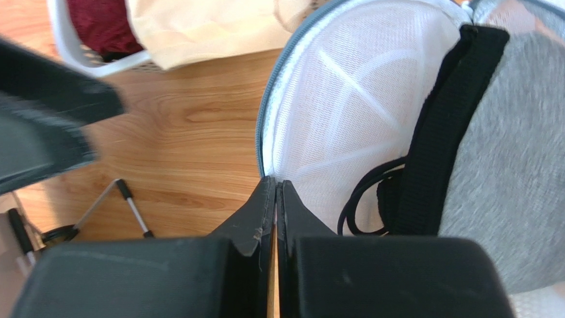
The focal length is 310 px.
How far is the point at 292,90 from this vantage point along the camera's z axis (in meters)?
0.139

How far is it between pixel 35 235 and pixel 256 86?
0.936 feet

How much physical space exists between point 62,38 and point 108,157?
0.158 m

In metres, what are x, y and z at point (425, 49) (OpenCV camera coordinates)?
(0.072, -0.055, 0.156)

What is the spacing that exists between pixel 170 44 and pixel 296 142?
0.105 metres

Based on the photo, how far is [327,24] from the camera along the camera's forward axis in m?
0.136

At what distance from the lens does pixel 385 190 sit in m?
0.170

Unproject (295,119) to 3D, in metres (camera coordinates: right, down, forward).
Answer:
(0.006, -0.018, 0.143)

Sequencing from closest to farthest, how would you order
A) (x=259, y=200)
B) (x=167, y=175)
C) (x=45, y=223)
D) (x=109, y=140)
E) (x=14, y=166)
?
(x=14, y=166) → (x=259, y=200) → (x=167, y=175) → (x=109, y=140) → (x=45, y=223)

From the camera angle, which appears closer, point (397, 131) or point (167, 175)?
point (397, 131)

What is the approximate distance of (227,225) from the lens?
92 mm

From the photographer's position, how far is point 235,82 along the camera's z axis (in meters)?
0.320

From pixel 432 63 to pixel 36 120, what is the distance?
0.167m

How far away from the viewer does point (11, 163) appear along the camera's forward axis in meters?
0.084

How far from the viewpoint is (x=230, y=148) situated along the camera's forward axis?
0.322 metres

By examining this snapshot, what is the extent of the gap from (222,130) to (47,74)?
0.674 ft

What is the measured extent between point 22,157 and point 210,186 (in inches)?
9.86

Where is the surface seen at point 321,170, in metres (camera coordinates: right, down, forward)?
(0.019, 0.006, 0.155)

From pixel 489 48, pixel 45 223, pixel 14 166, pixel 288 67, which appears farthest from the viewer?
pixel 45 223

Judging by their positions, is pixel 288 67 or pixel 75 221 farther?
pixel 75 221

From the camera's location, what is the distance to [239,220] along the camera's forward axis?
3.74 inches

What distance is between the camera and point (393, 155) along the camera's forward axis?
0.553ft

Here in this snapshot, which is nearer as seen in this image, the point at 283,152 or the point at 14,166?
the point at 14,166
